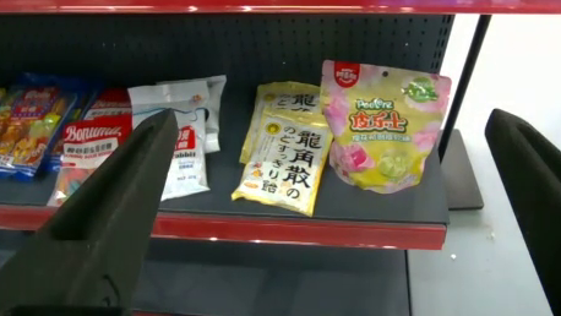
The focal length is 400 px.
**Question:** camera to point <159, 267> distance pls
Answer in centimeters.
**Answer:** About 101.6 cm from the camera.

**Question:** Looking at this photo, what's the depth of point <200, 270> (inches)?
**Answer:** Estimated at 39.6 in.

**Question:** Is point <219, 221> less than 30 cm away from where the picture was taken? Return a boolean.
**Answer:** False

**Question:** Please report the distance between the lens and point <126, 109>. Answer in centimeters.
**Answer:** Somewhere near 75.5 cm.

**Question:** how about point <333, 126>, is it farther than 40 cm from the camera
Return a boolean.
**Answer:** True

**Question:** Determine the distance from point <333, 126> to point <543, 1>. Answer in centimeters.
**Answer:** That's roughly 33.4 cm.

